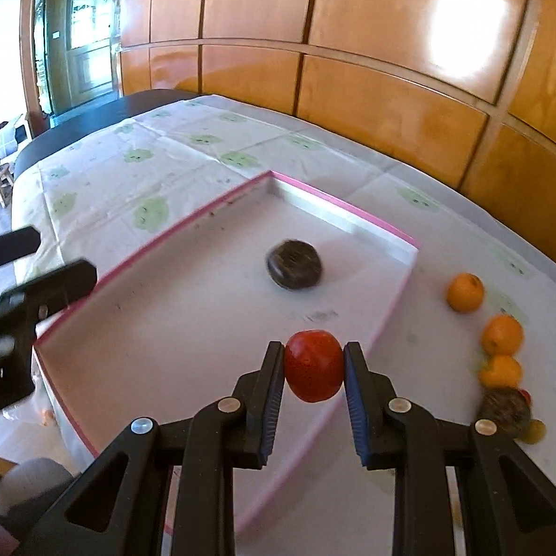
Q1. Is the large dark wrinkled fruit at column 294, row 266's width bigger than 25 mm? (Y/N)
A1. Y

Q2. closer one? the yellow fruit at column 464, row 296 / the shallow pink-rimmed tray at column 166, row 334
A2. shallow pink-rimmed tray

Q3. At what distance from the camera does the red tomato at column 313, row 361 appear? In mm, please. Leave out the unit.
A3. 104

